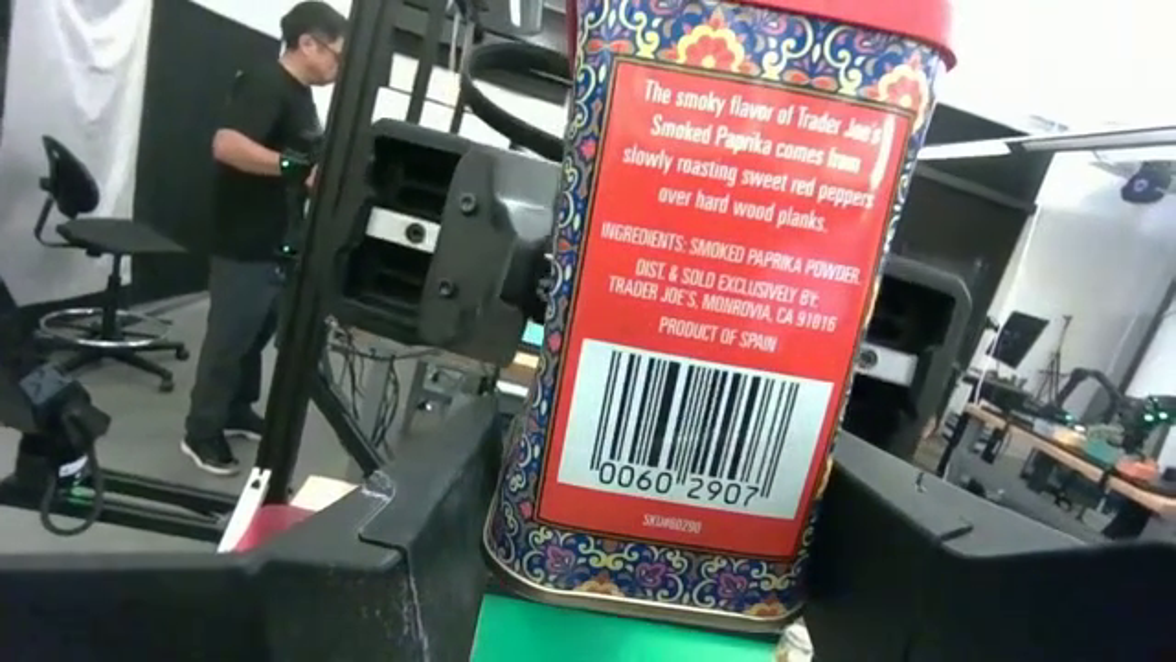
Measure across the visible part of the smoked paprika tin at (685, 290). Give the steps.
Physical size ≈ 3.8 cm
Edge pixels: (552, 266), (868, 323)
Size in pixels = √((868 - 552)² + (323 - 266)²) = 321 px
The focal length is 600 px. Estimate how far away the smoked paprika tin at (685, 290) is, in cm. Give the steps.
Depth = focal length × physical size / size in pixels = 600 × 3.8 / 321 = 7.1 cm
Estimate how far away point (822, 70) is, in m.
0.064
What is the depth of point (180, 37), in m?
3.055
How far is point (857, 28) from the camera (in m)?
0.063
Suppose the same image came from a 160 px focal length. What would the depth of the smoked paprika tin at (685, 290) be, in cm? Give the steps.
Depth = focal length × physical size / size in pixels = 160 × 3.8 / 321 = 1.9 cm
